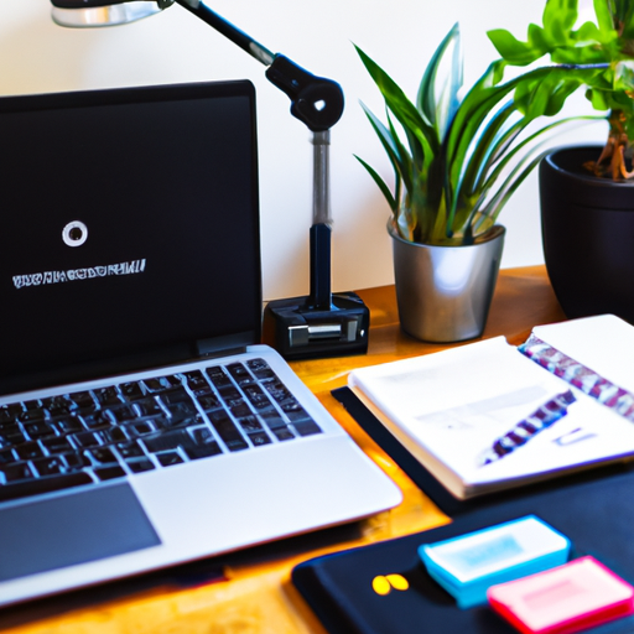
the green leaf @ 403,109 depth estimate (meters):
1.17
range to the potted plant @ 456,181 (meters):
1.20
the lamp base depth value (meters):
1.19
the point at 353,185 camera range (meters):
1.33
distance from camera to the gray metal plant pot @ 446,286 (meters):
1.21
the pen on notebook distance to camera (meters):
1.05
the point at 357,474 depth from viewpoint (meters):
0.99
